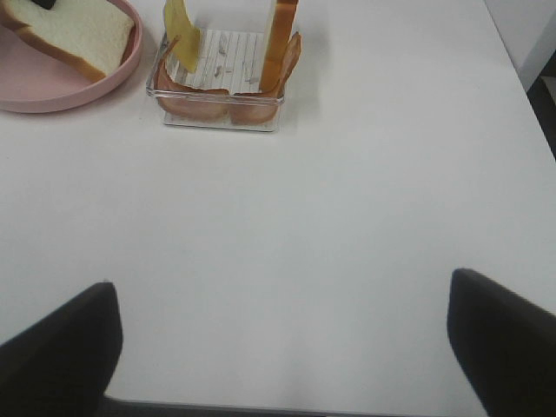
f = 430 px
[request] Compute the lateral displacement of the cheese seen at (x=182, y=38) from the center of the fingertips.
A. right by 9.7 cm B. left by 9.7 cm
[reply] B
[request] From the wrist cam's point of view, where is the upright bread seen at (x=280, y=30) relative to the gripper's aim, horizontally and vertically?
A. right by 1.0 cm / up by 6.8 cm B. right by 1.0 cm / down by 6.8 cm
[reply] A
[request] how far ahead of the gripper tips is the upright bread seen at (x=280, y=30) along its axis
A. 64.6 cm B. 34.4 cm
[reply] B
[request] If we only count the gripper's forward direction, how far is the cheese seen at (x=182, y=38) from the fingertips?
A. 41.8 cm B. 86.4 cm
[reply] A
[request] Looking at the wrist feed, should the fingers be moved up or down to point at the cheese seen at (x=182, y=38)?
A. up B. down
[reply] A
